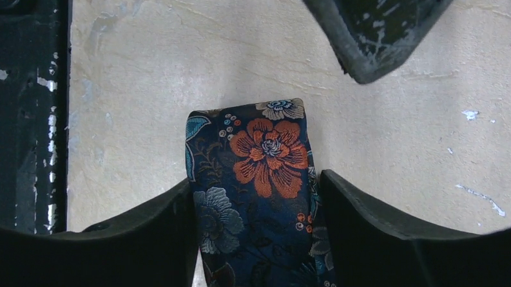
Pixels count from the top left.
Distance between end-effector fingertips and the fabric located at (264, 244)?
53 mm

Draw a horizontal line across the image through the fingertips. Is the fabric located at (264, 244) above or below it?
below

